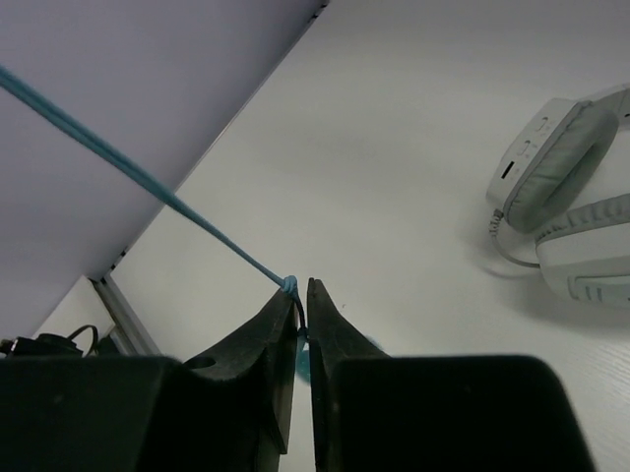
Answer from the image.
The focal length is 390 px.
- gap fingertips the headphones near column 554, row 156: 229mm
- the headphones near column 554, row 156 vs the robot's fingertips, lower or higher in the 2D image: higher
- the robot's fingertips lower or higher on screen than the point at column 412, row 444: higher
